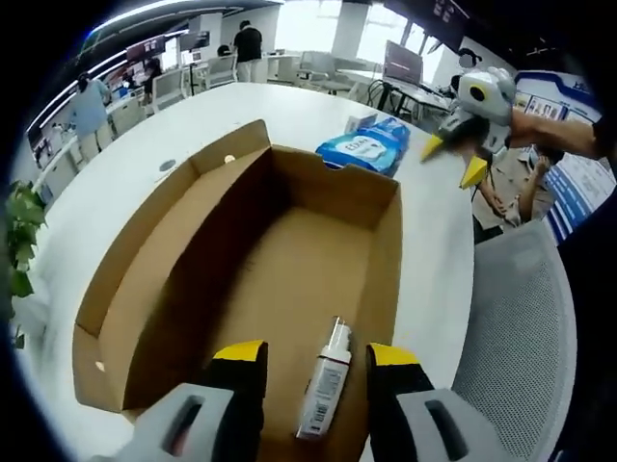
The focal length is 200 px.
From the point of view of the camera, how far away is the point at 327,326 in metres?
0.19

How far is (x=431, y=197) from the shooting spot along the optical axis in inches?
13.53

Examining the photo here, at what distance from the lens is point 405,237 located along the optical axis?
0.28m

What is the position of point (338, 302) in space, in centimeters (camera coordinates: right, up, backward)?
(2.2, -5.5, -20.9)

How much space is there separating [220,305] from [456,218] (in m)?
0.41

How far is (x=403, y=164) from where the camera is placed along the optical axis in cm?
39.4

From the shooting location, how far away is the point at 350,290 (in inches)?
8.58

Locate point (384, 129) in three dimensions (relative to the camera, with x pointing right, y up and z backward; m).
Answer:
(0.147, 0.268, -0.373)

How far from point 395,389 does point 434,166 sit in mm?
530

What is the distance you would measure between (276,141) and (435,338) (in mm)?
436

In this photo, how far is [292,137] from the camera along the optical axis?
0.39 m

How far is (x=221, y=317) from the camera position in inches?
7.19

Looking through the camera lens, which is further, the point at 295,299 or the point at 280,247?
the point at 280,247

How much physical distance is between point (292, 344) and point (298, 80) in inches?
171.83

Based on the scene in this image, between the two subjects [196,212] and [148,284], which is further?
[196,212]

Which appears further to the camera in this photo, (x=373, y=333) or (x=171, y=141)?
(x=171, y=141)

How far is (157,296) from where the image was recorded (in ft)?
0.34

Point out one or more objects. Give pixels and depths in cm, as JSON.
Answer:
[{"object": "wipes", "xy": [363, 154], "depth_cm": 30.9}]
